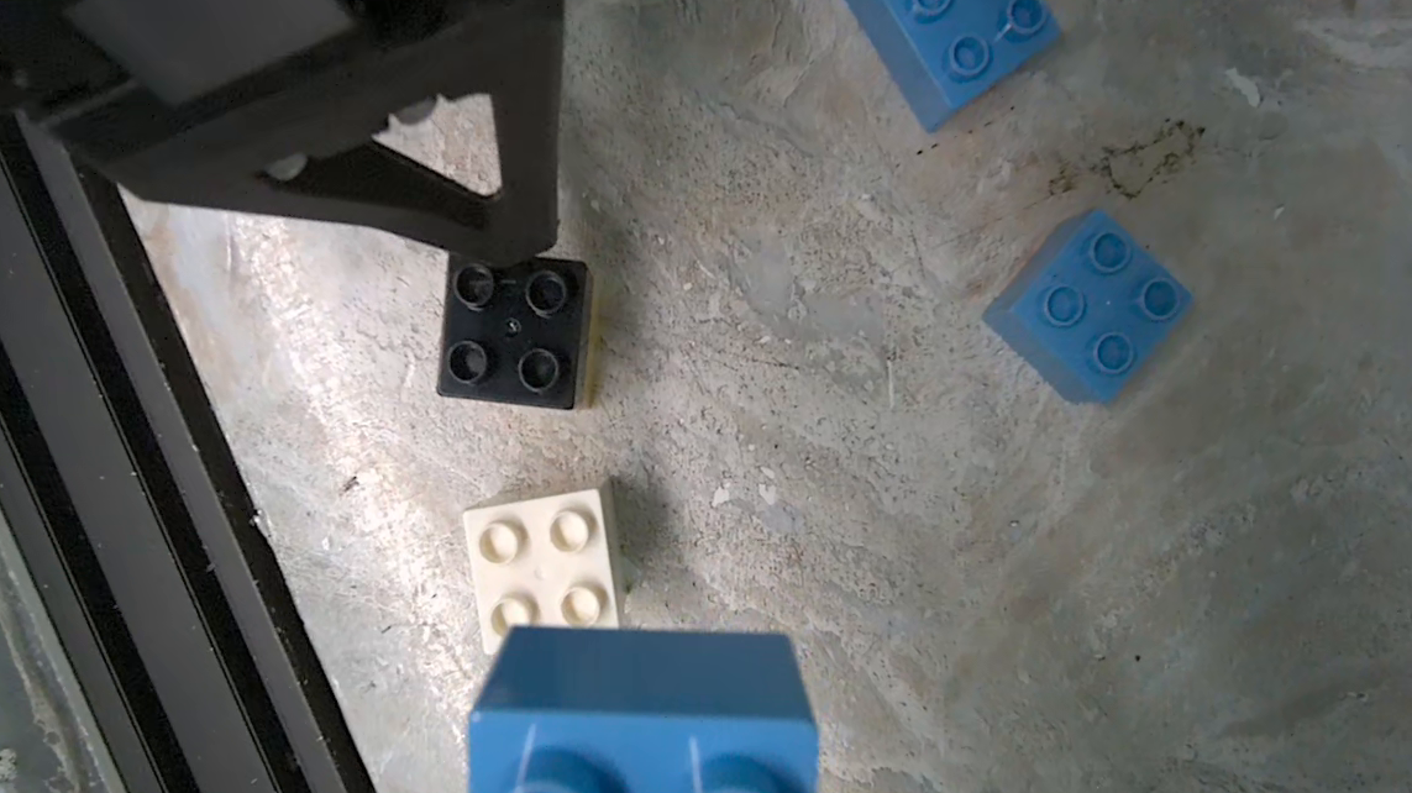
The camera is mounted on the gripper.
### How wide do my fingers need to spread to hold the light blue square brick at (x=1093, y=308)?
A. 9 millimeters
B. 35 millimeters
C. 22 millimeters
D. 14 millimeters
B

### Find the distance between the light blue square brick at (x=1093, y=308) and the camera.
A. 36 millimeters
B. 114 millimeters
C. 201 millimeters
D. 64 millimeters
C

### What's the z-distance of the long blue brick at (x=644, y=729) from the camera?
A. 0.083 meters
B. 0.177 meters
A

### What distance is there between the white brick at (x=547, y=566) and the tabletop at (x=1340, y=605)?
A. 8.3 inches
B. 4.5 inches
A

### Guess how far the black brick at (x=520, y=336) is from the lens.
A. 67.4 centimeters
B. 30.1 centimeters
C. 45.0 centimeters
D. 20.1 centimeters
D

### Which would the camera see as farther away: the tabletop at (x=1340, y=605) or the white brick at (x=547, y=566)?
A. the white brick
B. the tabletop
B

